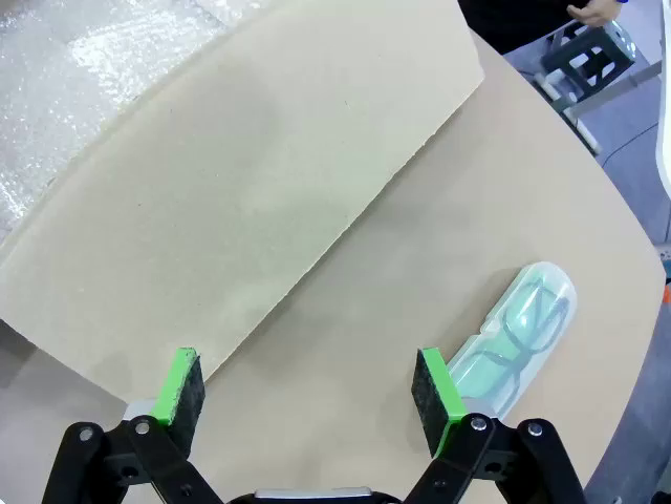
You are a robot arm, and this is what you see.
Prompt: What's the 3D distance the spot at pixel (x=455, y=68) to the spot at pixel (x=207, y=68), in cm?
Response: 18.4

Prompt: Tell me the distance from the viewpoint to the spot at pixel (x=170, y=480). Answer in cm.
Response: 7.1

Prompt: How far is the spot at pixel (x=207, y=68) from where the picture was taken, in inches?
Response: 5.8

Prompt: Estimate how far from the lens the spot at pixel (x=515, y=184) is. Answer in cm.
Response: 29.7

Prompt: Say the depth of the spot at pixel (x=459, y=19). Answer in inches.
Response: 9.1

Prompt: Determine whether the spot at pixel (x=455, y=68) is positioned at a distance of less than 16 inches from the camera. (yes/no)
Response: Yes

